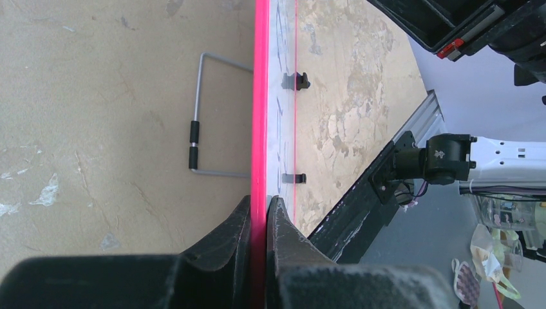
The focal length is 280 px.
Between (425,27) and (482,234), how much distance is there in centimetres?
86.1

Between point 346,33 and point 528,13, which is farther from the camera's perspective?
point 346,33

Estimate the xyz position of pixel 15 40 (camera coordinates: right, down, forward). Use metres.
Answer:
(-0.230, -0.102, 0.241)

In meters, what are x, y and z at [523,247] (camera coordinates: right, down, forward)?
(0.743, 0.273, 0.825)

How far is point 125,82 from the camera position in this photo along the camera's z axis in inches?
11.45

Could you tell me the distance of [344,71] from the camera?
1.717ft

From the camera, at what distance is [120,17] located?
29.2cm

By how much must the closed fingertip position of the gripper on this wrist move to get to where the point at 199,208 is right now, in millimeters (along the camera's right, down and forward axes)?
(-84, 38, 181)

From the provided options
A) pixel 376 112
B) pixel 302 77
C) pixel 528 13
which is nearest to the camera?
pixel 528 13

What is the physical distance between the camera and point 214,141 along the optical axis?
348mm

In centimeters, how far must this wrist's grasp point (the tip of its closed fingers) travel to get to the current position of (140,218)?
20.0

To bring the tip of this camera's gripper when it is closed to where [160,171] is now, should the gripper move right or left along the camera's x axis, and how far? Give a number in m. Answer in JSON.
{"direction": "left", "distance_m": 0.121}

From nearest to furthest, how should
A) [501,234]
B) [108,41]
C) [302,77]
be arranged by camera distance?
[108,41] → [302,77] → [501,234]

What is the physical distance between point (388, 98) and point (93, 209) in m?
0.583

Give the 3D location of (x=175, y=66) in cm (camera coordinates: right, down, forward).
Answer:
(-12.0, -10.7, 32.5)

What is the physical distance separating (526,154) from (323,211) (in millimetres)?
327

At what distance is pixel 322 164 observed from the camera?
46.8 cm

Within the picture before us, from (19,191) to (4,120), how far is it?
61mm

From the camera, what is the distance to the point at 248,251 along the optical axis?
0.337 feet

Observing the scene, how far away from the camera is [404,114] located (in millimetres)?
655

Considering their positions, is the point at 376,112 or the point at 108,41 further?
the point at 376,112

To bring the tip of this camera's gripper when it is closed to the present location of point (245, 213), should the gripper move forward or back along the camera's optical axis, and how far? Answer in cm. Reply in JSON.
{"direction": "back", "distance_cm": 2.9}

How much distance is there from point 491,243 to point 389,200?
0.512 metres

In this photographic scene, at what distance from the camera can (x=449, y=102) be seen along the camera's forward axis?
2.444 ft

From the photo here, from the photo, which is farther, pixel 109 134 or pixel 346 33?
pixel 346 33

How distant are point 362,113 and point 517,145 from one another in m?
0.251

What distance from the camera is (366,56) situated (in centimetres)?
57.4
